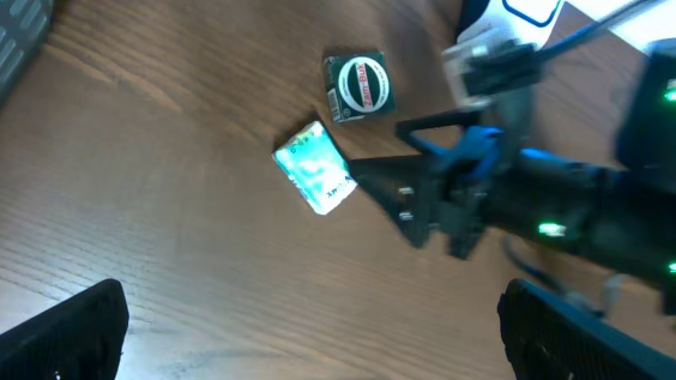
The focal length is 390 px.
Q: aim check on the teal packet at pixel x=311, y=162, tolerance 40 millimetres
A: nope
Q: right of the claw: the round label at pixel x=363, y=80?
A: yep
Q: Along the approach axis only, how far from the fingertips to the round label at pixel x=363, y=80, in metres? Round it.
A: 0.32
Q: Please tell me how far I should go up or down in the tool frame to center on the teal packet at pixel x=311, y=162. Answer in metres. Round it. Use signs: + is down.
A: 0.08
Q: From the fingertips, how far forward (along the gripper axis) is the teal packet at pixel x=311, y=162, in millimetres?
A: 253
